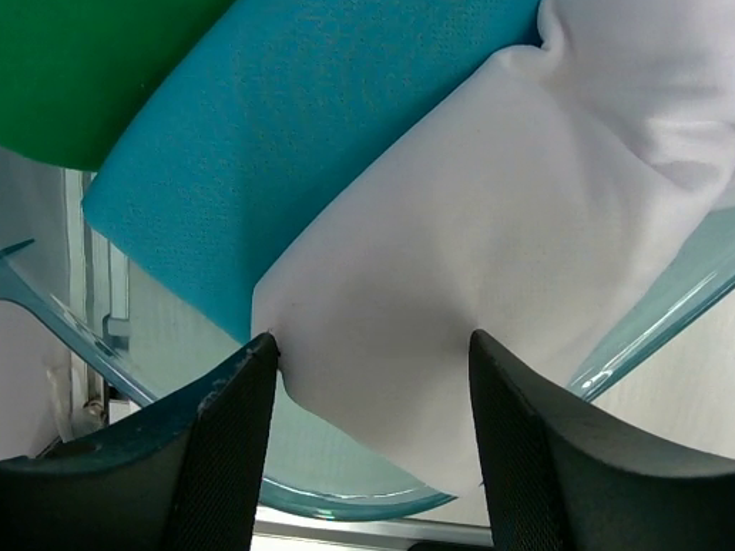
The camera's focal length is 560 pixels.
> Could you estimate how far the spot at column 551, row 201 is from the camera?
approximately 142 millimeters
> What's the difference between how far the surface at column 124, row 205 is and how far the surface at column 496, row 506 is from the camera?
approximately 45 millimeters
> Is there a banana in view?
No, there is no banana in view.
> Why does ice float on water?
Ice floats because it is less dense than liquid water.
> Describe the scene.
Two black gripper fingers reach towards a piece of smooth white fabric. Beside it are a blue piece of fabric and something green, all in or over a clear container with a bluish rim. A pale surface and some metallic parts are visible around it.
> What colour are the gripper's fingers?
The gripper's fingers are black.
